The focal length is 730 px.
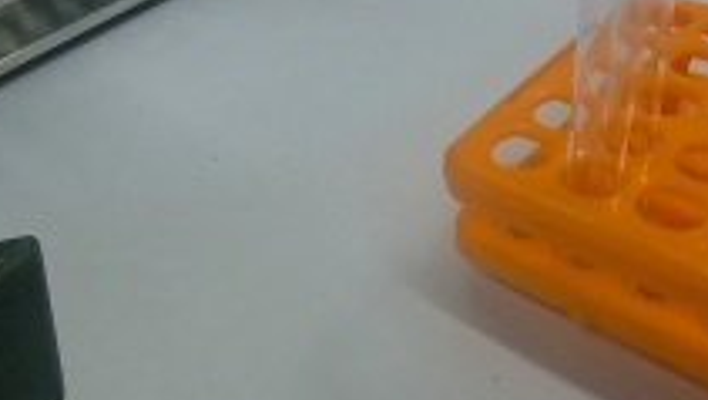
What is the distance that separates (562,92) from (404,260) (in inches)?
2.96

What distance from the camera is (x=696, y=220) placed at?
0.184m

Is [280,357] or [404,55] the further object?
[404,55]

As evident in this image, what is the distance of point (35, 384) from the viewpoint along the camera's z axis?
8.1 cm

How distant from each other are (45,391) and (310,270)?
17.2 centimetres

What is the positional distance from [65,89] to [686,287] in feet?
0.998

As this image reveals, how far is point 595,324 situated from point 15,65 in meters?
0.313

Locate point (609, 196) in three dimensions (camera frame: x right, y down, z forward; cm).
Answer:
(6.8, -0.1, 19.3)

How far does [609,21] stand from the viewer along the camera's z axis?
6.64 inches

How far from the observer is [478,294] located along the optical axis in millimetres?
236

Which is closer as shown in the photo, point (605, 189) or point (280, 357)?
point (605, 189)

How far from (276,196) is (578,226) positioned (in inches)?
5.15

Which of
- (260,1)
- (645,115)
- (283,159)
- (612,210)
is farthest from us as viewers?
(260,1)

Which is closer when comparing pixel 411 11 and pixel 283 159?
pixel 283 159

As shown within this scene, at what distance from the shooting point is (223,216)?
280 mm

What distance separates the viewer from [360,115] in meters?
0.321

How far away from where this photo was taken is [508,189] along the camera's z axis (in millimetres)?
202

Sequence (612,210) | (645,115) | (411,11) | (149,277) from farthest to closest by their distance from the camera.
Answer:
(411,11) > (149,277) > (645,115) > (612,210)

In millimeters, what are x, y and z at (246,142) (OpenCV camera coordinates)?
(-46, -24, 316)

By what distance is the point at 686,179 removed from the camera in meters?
0.193

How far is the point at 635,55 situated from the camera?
17.5 cm

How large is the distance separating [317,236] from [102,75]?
17.4 cm

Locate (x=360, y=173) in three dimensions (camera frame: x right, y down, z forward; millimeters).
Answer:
(3, -10, 291)
